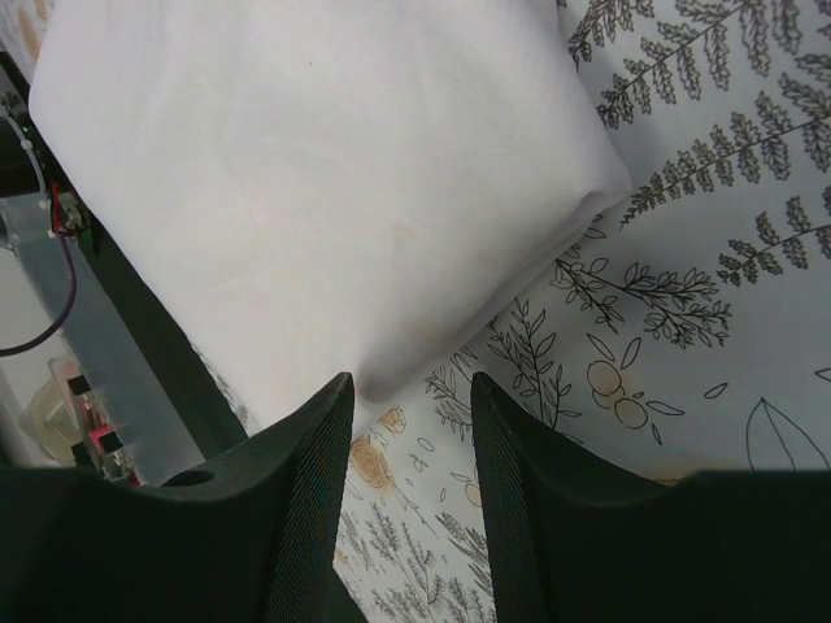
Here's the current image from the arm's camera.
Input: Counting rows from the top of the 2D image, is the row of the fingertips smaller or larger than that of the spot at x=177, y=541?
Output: smaller
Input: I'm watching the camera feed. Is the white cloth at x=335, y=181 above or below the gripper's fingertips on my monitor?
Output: above
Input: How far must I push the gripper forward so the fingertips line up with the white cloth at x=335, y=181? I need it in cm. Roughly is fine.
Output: about 3 centimetres
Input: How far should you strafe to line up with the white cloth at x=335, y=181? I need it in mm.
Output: 20 millimetres left
